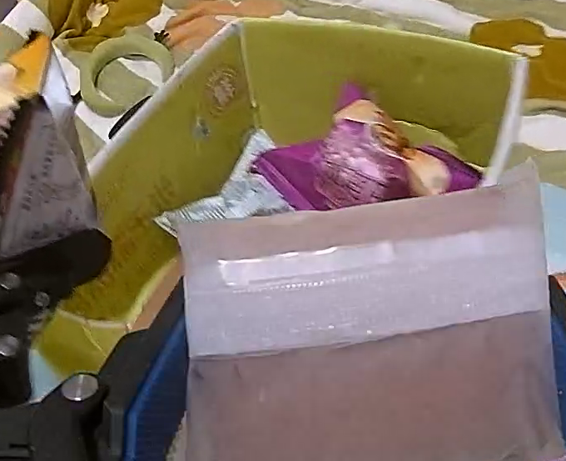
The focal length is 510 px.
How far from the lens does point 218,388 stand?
10.1cm

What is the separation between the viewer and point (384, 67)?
36.5 cm

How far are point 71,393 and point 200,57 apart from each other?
0.355m

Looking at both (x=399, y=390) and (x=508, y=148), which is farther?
(x=508, y=148)

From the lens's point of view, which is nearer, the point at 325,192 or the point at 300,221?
the point at 300,221

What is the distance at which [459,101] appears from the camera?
34.6 cm

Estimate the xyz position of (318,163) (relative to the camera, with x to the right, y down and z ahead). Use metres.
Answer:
(0.023, -0.043, 0.332)

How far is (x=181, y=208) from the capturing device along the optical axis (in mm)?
421

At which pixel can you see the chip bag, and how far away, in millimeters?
[7,183], 127 millimeters

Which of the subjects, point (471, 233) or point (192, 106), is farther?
point (192, 106)

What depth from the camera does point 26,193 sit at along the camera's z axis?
0.131m

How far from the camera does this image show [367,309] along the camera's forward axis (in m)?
0.098

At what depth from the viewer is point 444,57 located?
1.088 ft

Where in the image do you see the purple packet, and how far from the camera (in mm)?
[355, 158], 313 mm

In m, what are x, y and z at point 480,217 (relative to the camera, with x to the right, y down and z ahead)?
(0.040, -0.002, 0.098)

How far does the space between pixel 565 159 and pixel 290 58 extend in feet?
1.290

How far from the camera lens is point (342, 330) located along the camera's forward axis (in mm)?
98

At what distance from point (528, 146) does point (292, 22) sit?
382 millimetres

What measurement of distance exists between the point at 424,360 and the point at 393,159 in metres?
0.226

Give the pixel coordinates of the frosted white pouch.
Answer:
[364,332]

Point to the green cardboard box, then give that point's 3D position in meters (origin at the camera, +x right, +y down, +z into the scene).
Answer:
(379, 75), at (0.073, -0.117, 0.371)
